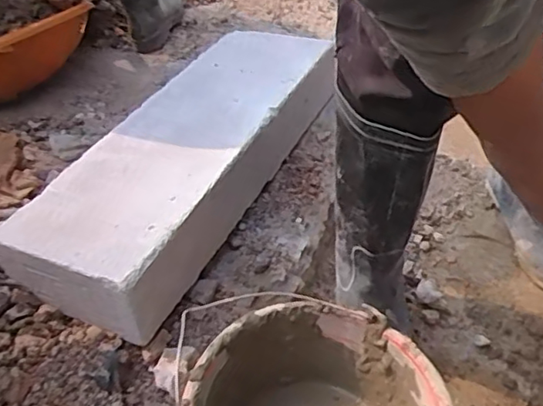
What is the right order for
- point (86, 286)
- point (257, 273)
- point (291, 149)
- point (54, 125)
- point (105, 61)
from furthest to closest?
point (105, 61) → point (54, 125) → point (291, 149) → point (257, 273) → point (86, 286)

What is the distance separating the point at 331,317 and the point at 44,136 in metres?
0.631

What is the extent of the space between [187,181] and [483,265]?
1.468 feet

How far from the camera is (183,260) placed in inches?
26.03

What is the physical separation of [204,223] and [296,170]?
22.9 cm

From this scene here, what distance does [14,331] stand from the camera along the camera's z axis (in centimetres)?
60.9

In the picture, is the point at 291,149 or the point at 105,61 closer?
the point at 291,149

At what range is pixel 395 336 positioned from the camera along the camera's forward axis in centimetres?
58.5

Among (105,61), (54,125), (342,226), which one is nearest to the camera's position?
(342,226)

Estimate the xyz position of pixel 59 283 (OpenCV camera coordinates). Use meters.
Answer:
(-0.226, 0.086, 0.613)

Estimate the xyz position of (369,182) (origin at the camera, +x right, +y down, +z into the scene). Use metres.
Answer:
(0.096, -0.021, 0.578)

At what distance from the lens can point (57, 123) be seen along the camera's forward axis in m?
1.008

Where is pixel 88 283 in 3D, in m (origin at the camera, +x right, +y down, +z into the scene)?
(-0.188, 0.082, 0.592)

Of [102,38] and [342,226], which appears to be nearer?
[342,226]

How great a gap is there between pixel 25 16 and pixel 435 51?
108.4 cm

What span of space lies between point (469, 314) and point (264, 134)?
0.360m

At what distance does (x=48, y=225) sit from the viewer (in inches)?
24.99

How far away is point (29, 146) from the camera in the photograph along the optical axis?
37.58 inches

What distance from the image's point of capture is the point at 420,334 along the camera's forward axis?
764mm

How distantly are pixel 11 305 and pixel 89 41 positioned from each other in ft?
2.373

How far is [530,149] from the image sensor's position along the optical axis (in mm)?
407

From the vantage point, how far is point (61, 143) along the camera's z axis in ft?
3.000
